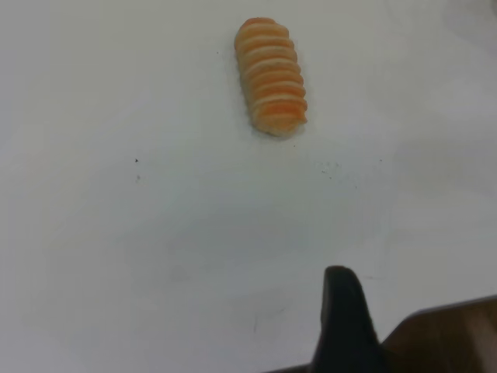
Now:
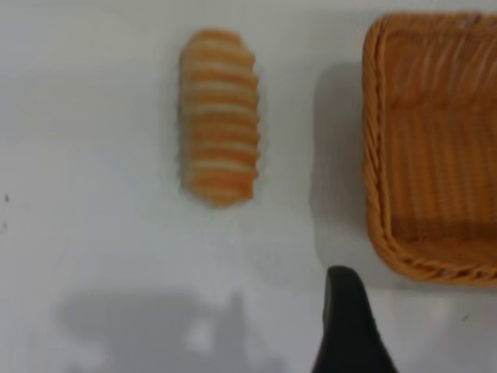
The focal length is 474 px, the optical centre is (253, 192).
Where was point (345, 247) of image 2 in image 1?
[392, 148]
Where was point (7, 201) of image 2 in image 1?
[136, 162]
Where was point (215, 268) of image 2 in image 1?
[289, 180]
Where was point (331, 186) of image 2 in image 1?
[370, 108]
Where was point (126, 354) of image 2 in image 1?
[234, 247]
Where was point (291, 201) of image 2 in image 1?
[339, 125]
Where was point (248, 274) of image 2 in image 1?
[316, 180]
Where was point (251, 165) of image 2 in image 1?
[300, 97]
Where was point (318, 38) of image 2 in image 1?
[336, 12]
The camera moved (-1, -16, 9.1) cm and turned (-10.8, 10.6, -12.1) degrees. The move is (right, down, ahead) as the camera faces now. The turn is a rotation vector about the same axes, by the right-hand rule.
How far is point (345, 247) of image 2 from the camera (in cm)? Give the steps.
In image 1: (392, 148)
Lens distortion: small
Without the rotation = (392, 148) rotated by (10.8, -10.6, 12.1) degrees = (319, 80)
Shift in y = 80 - 247 = -167 px
Pixels from centre = 80 - 192 = -112 px
Depth = (focal length * move down - pixels from centre * move ahead) / shift = (474 * (-16) - (-112) * 9.1) / (-167) = (-7584 - (-1019.2)) / (-167) = -6564.8 / (-167) = 39.3 cm
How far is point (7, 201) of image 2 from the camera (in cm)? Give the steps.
In image 1: (136, 162)
Lens distortion: small
Without the rotation = (136, 162) rotated by (10.8, -10.6, 12.1) degrees = (52, 29)
Shift in y = 29 - 201 = -172 px
Pixels from centre = 29 - 192 = -163 px
Depth = (focal length * move down - pixels from centre * move ahead) / shift = (474 * (-16) - (-163) * 9.1) / (-172) = (-7584 - (-1483.3)) / (-172) = -6100.7 / (-172) = 35.5 cm
